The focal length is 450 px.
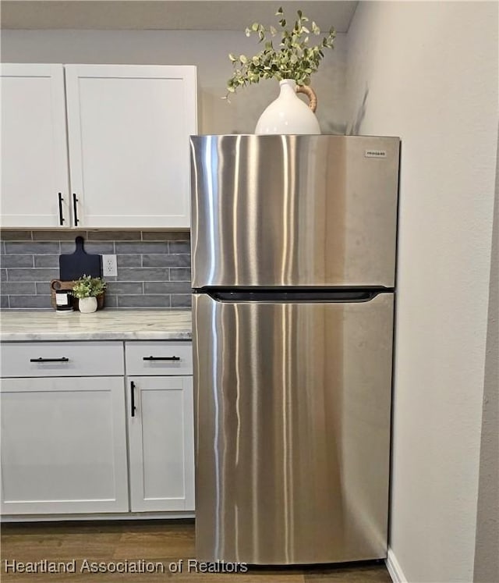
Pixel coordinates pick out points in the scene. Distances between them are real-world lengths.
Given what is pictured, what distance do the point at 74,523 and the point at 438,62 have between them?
231cm

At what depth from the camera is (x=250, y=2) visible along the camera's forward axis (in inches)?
81.0

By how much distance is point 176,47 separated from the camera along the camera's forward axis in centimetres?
235

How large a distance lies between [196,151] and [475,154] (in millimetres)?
898

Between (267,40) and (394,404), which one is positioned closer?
(394,404)

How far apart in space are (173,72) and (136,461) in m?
1.76

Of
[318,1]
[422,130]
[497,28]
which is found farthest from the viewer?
[318,1]

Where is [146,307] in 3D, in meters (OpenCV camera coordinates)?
(-0.57, 0.09, 2.48)

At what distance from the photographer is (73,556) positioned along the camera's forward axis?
184cm

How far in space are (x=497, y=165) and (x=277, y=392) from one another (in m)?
1.03

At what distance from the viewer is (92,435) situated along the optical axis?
6.31 ft

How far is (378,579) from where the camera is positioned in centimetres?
171

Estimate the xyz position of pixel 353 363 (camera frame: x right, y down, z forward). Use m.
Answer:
(0.38, 0.27, 1.66)

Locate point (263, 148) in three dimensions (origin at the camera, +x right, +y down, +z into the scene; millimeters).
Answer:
(47, -495, 1556)

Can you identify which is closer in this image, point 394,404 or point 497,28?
point 497,28

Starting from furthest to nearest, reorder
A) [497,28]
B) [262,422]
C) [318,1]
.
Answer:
[318,1]
[262,422]
[497,28]

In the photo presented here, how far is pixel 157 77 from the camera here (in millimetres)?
2072

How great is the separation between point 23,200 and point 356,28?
180 cm

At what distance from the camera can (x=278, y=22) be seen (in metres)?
2.24

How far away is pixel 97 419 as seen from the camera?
1920 mm

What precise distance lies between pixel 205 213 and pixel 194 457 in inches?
37.3

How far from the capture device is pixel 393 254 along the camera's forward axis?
163cm

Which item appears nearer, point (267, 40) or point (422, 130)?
point (422, 130)
